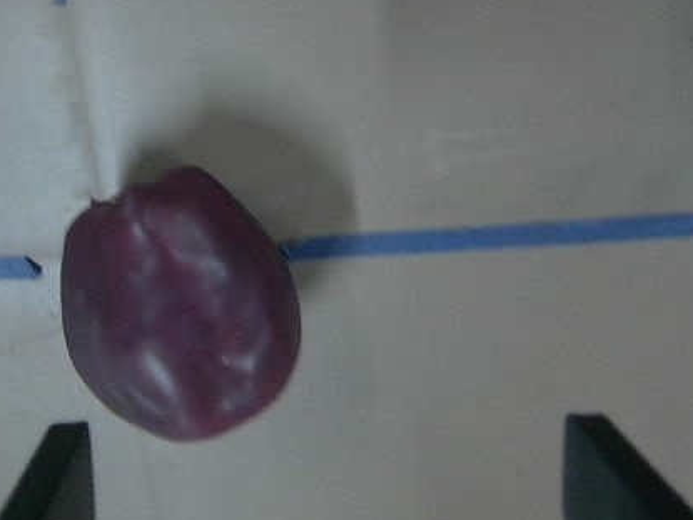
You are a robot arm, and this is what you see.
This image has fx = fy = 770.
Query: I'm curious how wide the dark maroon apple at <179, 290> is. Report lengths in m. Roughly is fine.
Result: Approximately 0.08 m.
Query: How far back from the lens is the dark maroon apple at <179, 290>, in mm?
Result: The dark maroon apple at <179, 290> sits about 247 mm away.
